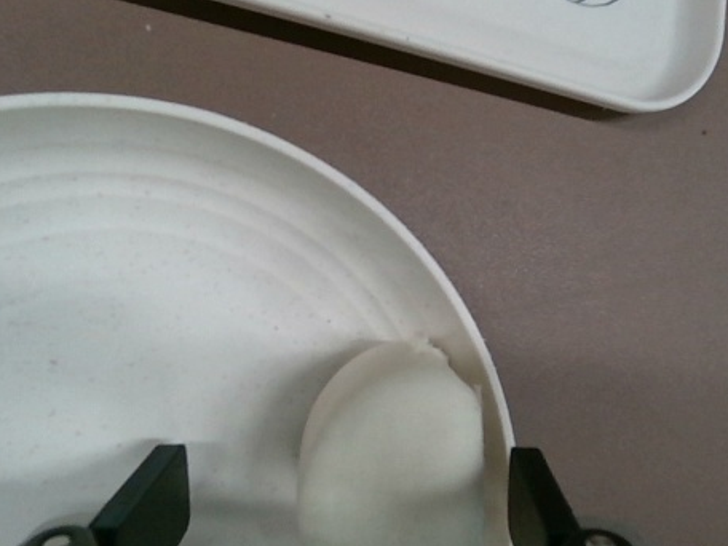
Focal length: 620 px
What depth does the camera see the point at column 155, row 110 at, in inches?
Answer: 5.2
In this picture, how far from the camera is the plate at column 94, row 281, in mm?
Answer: 152
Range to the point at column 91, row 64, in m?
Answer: 0.156
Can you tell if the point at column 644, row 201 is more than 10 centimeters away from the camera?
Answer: Yep.
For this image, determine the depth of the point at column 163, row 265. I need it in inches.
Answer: 6.1
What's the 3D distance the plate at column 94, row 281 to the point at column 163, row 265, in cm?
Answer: 1.6
